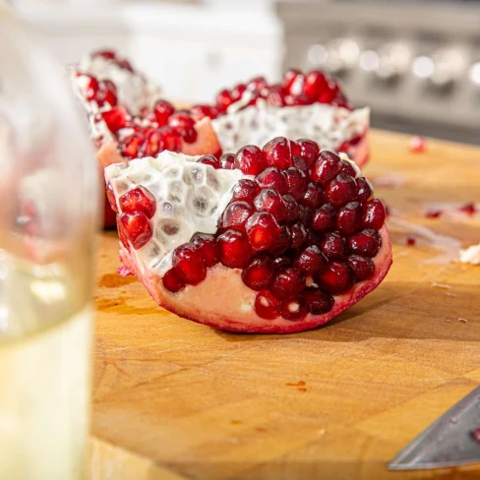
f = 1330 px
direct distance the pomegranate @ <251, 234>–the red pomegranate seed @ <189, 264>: 2.1 centimeters
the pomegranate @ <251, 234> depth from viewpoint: 39.5 centimeters
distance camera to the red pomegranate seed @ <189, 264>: 40.0 centimeters
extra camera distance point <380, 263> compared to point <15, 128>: 11.4 centimeters
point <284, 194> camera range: 40.4 centimeters
